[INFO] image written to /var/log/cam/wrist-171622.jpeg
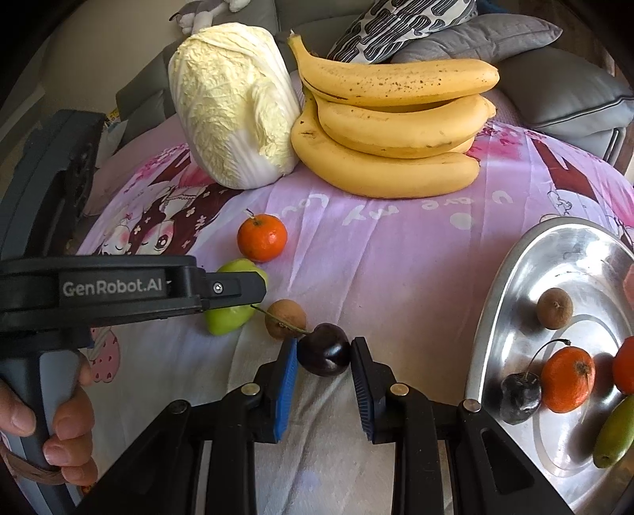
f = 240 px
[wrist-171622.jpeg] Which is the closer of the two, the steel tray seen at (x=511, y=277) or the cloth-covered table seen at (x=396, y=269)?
The steel tray

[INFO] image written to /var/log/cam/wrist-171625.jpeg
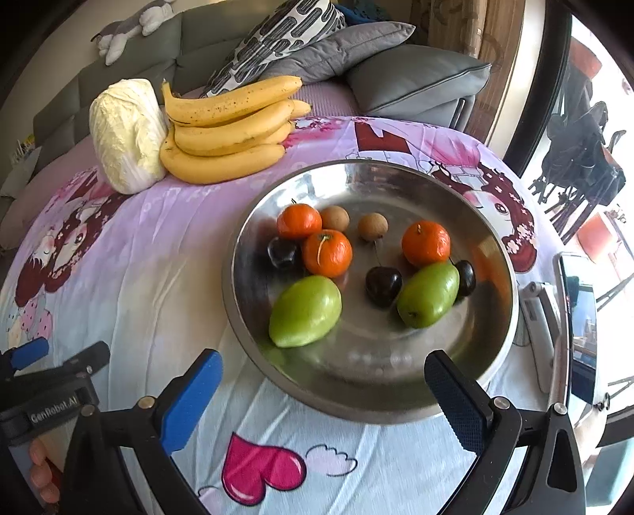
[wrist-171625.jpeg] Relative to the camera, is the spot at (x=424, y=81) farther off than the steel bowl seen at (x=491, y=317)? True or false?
True

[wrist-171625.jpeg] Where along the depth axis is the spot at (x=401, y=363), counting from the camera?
0.159 m

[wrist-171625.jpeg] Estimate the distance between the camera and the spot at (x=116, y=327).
0.163 m

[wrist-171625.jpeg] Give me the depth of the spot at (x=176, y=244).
0.214 m

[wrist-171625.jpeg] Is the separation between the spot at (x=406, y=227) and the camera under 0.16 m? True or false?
False

